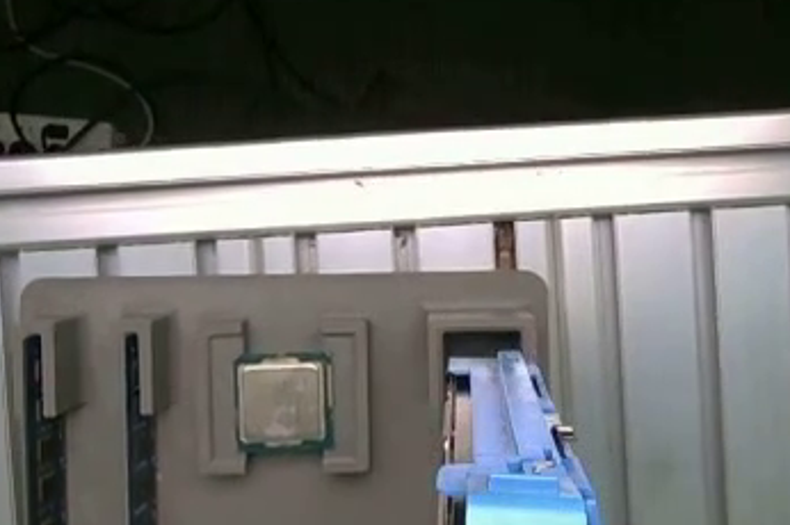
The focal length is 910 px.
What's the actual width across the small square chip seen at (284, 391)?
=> 3.5 centimetres.
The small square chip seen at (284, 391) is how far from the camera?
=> 34.4 centimetres.
